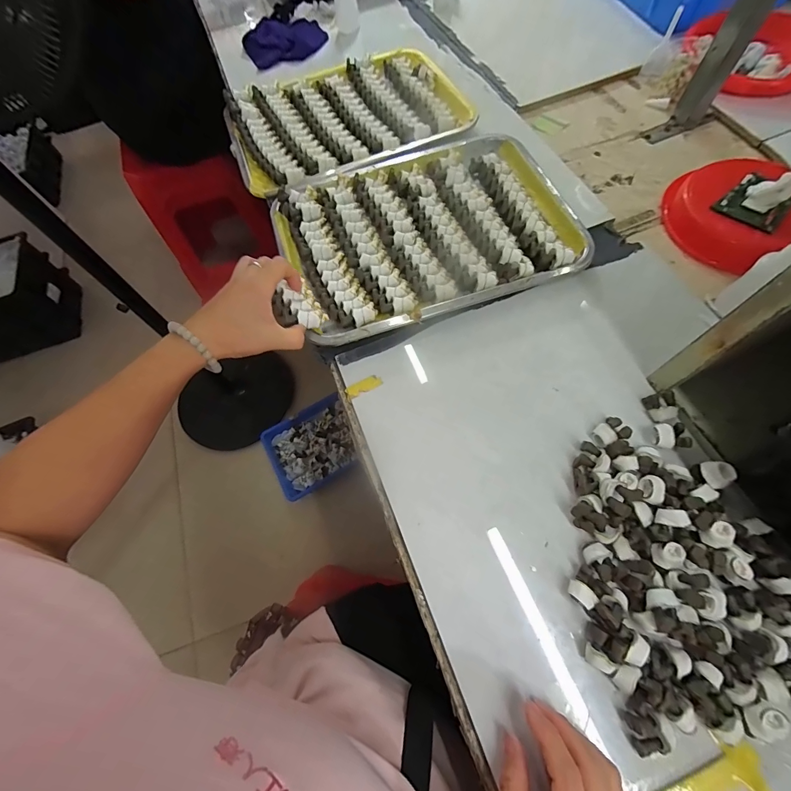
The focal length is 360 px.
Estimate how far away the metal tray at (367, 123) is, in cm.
55.3
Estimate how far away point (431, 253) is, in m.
0.44
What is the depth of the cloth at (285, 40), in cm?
69.6
